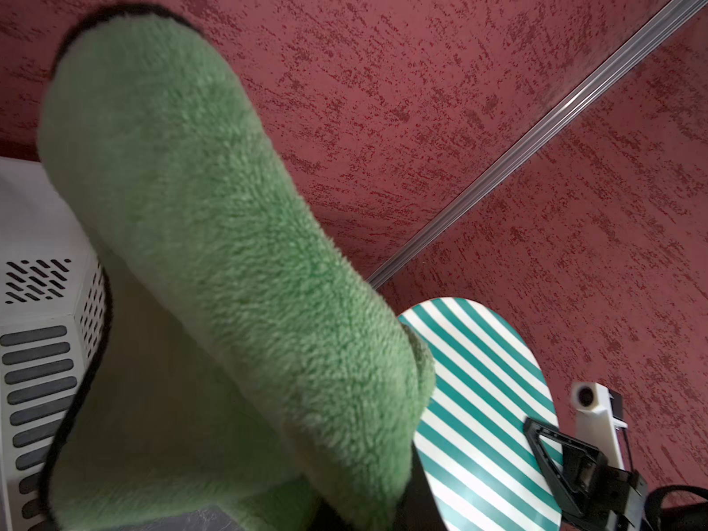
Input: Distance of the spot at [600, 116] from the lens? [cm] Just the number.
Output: 57.3
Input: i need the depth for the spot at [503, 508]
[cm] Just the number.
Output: 25.4
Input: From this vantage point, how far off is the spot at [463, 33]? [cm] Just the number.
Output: 38.4
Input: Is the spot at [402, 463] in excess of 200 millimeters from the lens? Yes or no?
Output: No.
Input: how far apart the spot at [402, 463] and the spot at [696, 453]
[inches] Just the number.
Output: 29.5
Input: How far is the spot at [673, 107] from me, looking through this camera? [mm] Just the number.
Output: 496
